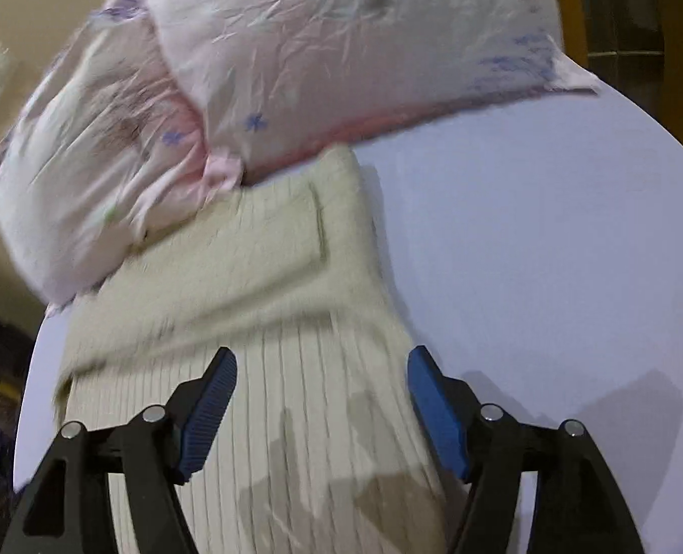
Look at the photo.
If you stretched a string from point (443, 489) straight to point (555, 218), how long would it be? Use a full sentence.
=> A straight line from point (443, 489) to point (555, 218) would be 7.1 inches long.
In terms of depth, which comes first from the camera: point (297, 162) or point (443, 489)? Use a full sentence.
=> Of point (297, 162) and point (443, 489), the shallower in depth is point (443, 489).
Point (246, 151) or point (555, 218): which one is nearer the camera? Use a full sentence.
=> Weighing point (246, 151) against point (555, 218) for camera distance, the nearer is point (555, 218).
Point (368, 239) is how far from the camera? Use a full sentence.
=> The photo places point (368, 239) at a depth of 7.9 inches.
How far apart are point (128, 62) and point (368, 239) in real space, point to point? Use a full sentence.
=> Point (128, 62) and point (368, 239) are 13.8 inches apart.
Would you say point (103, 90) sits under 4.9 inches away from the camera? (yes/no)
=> no
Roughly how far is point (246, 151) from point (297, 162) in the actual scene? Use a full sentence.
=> In the real scene, point (246, 151) and point (297, 162) are separated by 2.3 inches, point to point.
